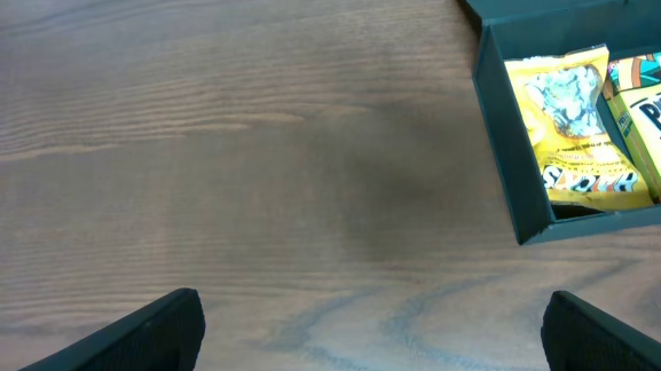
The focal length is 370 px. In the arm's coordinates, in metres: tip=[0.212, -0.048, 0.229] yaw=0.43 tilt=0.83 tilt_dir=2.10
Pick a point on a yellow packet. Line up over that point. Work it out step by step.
Yellow packet: at (591, 179)
Spot straight below the gripper: (398, 319)
Gap right in the picture ≈ 0.163 m
Gap up in the picture ≈ 0.108 m
Picture right, in the arm's axes = (cos(yaw), sin(yaw)) = (cos(0.43), sin(0.43)) = (0.909, 0.417)
Picture up, in the arm's axes = (-sin(yaw), cos(yaw)) = (-0.417, 0.909)
Move = gap right × picture right + gap up × picture up = 0.163 × (0.909, 0.417) + 0.108 × (-0.417, 0.909) = (0.103, 0.166) m
Target = tip + move = (0.212, -0.048) + (0.103, 0.166) = (0.315, 0.118) m
Length of the move = √(0.103² + 0.166²) = 0.195 m
Already lined up (within 0.02 m)? 0.195 ≥ 0.02, so no
